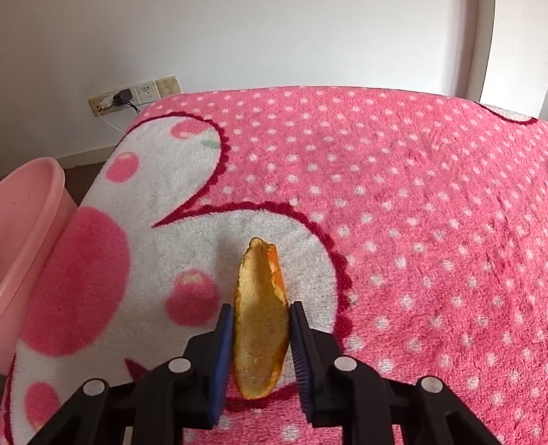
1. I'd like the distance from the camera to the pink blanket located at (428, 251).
It's about 13.7 centimeters away.
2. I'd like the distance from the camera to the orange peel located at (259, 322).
It's about 10.7 centimeters away.
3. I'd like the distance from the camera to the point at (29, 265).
It's about 13.1 centimeters away.
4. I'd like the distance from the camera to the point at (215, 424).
It's about 6.1 centimeters away.
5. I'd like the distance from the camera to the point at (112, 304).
It's about 13.8 centimeters away.
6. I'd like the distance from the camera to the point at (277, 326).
It's about 10.7 centimeters away.
